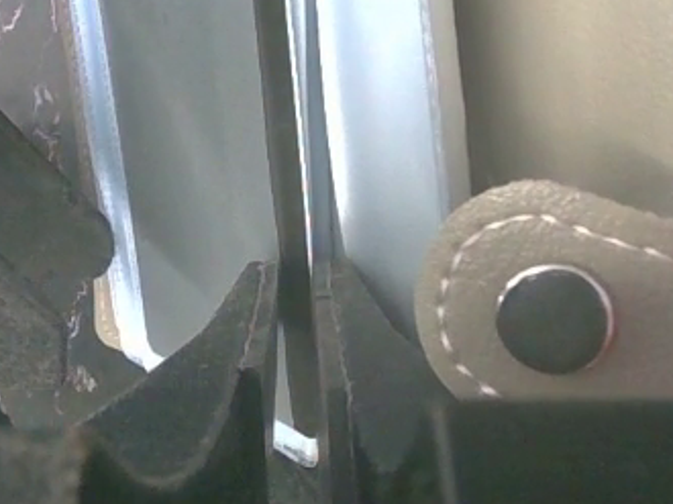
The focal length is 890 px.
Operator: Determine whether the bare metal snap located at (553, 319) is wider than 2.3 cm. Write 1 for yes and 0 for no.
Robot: 0
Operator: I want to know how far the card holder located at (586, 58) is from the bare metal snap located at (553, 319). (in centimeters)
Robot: 3.4 cm
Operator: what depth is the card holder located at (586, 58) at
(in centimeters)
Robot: 10.9 cm
